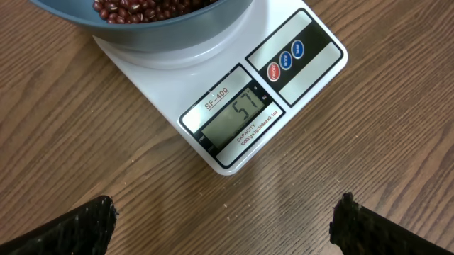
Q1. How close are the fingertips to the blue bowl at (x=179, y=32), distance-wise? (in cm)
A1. about 9.2 cm

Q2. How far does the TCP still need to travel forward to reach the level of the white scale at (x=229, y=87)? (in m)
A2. about 0.108 m

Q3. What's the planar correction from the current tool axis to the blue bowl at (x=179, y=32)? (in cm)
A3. left: 2.5 cm / up: 6.4 cm

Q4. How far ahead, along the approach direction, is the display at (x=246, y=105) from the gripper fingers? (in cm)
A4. about 10.3 cm

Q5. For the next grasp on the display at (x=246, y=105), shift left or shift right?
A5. right

